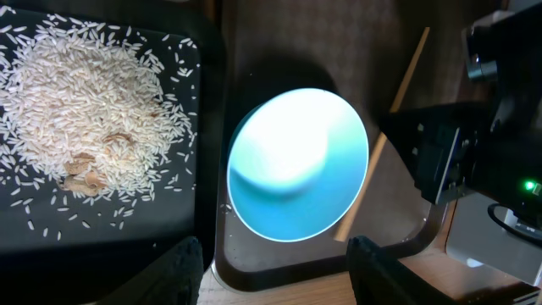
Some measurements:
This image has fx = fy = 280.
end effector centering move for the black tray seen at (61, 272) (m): left: 0.152, then down: 0.091
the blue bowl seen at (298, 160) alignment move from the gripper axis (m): right: 0.024, then down: 0.045
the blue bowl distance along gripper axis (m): 0.154
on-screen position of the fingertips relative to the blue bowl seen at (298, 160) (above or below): below
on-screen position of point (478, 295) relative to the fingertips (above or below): below
